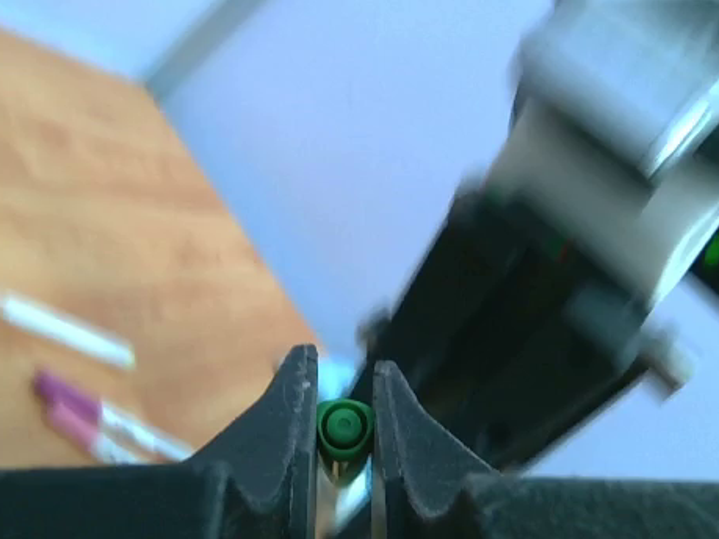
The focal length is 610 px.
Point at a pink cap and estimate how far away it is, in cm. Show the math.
Pixel: (68, 422)
Opposite edges: (50, 409), (94, 441)
Apparent size = √((94 − 50)² + (441 − 409)²) = 54 px
Physical size ≈ 3.1 cm
Distance from the camera = focal length × physical size / apparent size = 610 × 3.1 / 54 = 35.0 cm
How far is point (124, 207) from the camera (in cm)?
56.4
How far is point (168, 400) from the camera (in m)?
0.442
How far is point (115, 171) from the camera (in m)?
0.594
